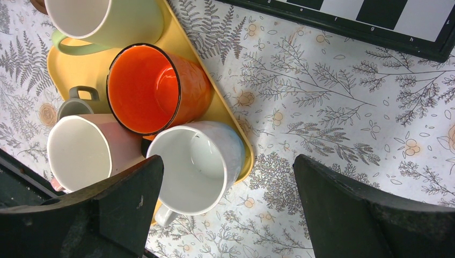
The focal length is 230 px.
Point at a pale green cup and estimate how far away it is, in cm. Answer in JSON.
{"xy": [112, 23], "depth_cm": 21.8}
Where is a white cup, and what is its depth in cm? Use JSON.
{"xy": [94, 148], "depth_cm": 24.9}
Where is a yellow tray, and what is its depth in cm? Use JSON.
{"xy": [82, 70], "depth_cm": 35.0}
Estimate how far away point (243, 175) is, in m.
0.292
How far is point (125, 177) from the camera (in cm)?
10.1
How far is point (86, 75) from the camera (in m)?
0.349
